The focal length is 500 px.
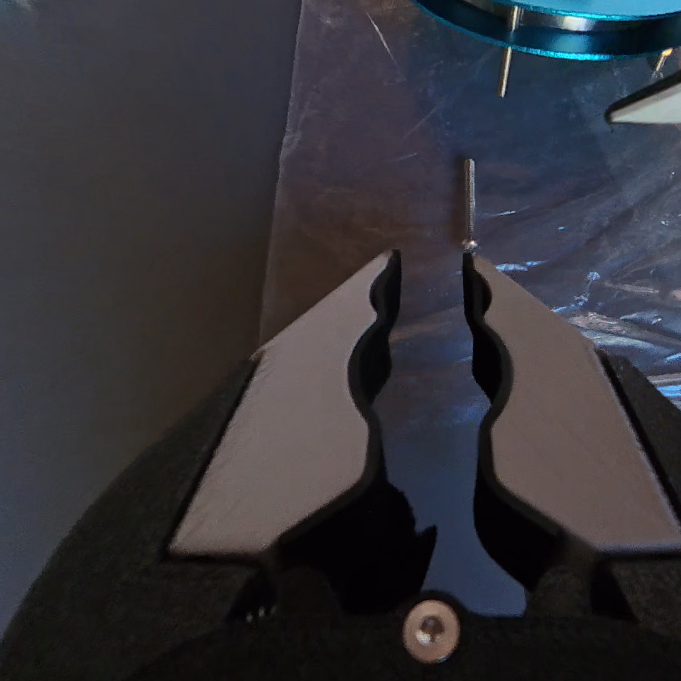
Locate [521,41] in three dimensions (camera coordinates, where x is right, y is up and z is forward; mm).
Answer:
(58, 95, 142)

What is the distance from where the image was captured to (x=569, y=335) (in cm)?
9.4

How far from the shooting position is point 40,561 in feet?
0.611

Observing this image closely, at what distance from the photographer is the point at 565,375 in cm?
8.5

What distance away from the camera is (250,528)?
2.79 inches

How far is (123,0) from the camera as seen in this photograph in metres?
0.241

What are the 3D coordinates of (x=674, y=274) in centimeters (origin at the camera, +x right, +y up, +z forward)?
(11.8, 2.4, 15.4)

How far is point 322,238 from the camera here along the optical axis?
0.190m

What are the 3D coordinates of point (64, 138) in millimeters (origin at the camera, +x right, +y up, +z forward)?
(-108, 85, 228)

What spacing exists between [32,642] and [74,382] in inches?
5.79

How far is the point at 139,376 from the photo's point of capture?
0.194 metres

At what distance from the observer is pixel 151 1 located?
23.7 centimetres

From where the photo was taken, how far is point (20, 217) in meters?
0.222
